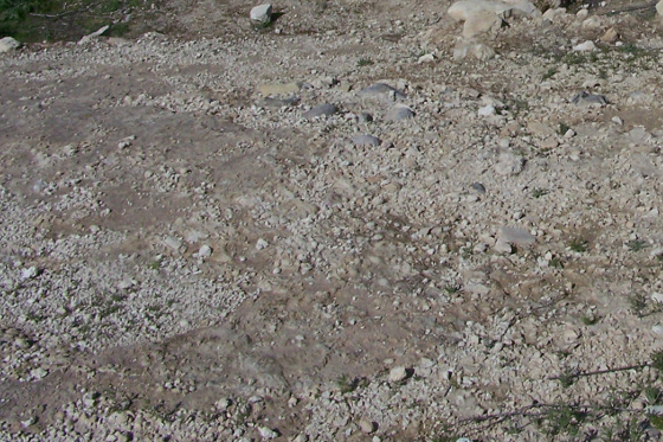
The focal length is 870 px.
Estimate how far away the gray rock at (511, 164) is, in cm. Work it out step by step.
Edge pixels: (495, 164), (525, 164)
Real size ≈ 19.8 cm
Size in the image = 525 − 495 = 30 px
Distance = focal length × real size ÷ size in the image = 870 × 19.8 ÷ 30 = 574.2 cm
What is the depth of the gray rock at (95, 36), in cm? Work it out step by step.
Edge pixels: (77, 43), (110, 27)
Real size ≈ 37.2 cm
Size in the image = √((110 − 77)² + (43 − 27)²) = 37 px
Distance = focal length × real size ÷ size in the image = 870 × 37.2 ÷ 37 = 874.7 cm
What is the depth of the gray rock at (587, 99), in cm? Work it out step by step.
Edge pixels: (570, 100), (609, 103)
Real size ≈ 29.5 cm
Size in the image = √((609 − 570)² + (103 − 100)²) = 39 px
Distance = focal length × real size ÷ size in the image = 870 × 29.5 ÷ 39 = 658.1 cm
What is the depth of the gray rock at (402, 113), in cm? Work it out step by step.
Edge pixels: (385, 117), (414, 111)
Real size ≈ 21.5 cm
Size in the image = √((414 − 385)² + (117 − 111)²) = 30 px
Distance = focal length × real size ÷ size in the image = 870 × 21.5 ÷ 30 = 623.5 cm
